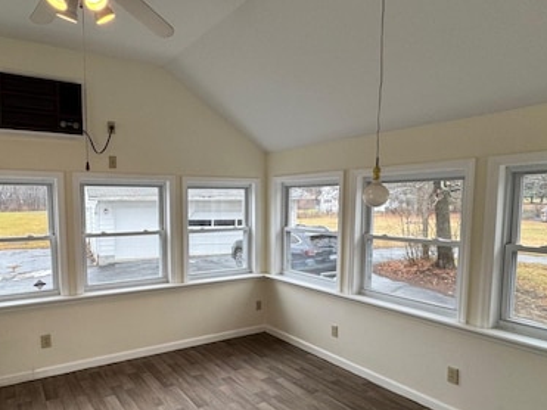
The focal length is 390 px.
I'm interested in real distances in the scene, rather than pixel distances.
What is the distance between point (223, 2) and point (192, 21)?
348mm

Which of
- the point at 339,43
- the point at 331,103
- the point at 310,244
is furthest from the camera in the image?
the point at 310,244

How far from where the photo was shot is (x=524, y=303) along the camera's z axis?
296cm

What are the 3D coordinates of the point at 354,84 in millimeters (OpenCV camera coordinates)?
(574, -897, 3172)

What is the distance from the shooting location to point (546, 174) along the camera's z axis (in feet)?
9.45

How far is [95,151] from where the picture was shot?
11.3 ft

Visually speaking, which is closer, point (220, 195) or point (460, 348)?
point (460, 348)

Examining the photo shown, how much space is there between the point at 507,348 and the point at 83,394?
10.4 ft

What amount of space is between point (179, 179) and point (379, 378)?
2687mm

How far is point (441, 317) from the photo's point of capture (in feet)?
10.4

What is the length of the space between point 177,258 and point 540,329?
3028 mm

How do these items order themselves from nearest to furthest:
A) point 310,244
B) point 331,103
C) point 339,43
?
point 339,43 < point 331,103 < point 310,244

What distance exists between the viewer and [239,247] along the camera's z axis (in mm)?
4675

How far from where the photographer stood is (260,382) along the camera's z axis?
3350mm

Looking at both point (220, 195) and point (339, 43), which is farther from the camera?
point (220, 195)

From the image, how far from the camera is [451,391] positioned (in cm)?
305

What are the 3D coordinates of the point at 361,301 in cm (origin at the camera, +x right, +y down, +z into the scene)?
(77, 90, 366)

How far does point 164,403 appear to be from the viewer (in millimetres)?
2864

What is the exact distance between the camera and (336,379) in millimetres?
3519

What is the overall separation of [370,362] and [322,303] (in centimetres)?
73

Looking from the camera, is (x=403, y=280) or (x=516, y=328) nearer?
(x=516, y=328)

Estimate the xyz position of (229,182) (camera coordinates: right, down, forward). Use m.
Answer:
(-0.55, -0.25, 4.43)

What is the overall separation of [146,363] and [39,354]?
3.29ft
